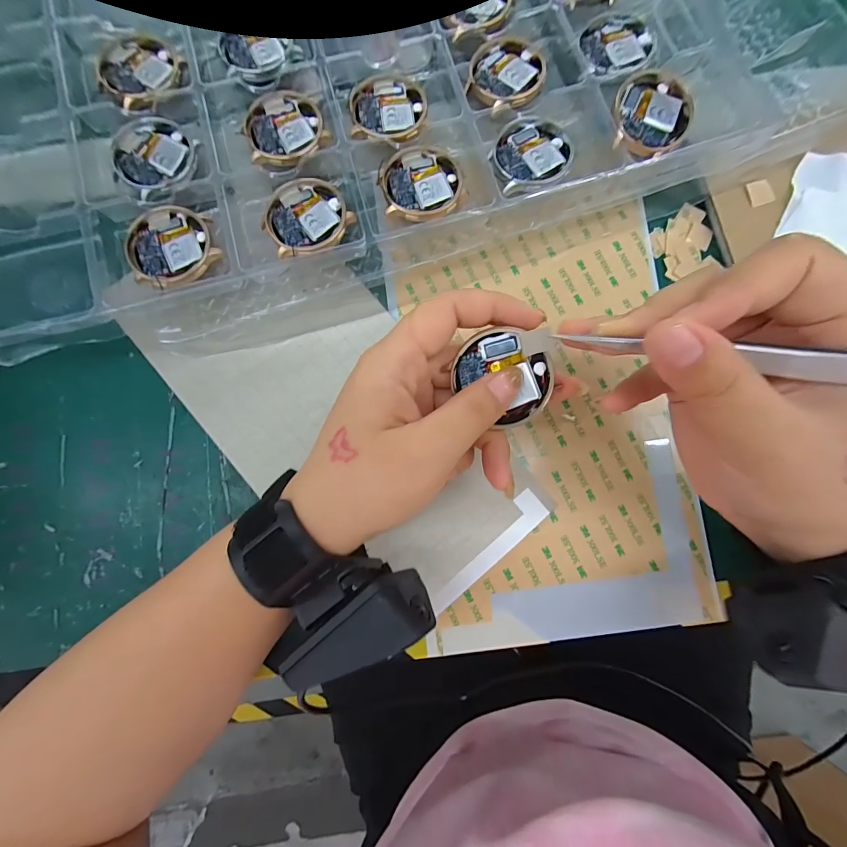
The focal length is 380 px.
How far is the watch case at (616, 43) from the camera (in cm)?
22.3
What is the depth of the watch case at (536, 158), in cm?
21.5
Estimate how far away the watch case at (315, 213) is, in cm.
21.0
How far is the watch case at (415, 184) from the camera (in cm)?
21.2
